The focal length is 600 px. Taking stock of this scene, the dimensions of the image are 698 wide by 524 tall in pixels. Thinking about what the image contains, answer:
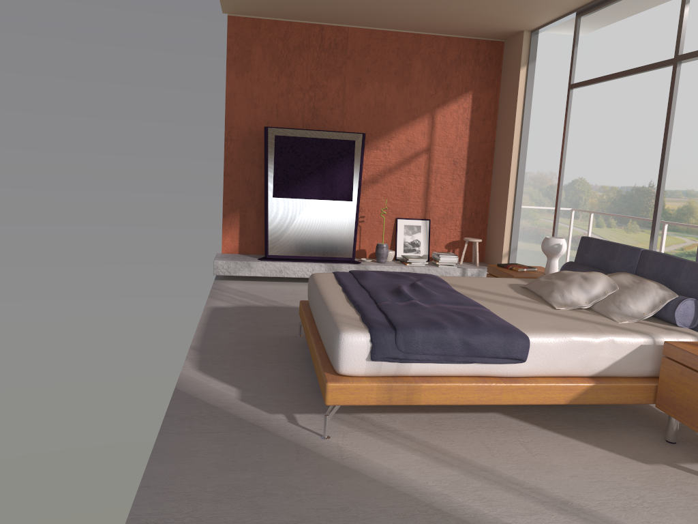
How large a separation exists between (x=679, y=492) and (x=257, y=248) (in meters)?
5.72

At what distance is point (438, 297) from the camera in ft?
13.2

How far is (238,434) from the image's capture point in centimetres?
318

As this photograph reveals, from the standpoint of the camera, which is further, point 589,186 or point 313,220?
point 589,186

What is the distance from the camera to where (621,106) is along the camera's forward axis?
72.2ft

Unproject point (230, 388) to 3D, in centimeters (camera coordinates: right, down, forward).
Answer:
(-75, 80, 382)

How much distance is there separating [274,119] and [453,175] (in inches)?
95.4

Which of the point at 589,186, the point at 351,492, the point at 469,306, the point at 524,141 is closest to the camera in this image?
the point at 351,492

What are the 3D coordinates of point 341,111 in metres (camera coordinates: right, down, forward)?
(-0.09, -1.89, 7.59)

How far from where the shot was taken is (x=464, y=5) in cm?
629

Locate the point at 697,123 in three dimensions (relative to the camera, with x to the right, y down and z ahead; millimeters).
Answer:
(12021, -4783, 20842)

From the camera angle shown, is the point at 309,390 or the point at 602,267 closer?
the point at 309,390

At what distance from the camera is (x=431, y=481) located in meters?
2.81

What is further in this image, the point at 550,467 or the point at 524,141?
the point at 524,141

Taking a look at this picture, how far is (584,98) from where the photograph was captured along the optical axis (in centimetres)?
2262

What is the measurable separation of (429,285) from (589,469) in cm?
178

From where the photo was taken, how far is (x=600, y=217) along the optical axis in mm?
22738

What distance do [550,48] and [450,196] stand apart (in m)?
17.9

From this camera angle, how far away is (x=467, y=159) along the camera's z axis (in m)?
7.93

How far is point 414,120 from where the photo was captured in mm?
7747

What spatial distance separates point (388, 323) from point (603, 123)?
2181 centimetres

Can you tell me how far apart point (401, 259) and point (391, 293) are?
3690 millimetres

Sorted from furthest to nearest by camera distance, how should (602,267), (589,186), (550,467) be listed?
1. (589,186)
2. (602,267)
3. (550,467)
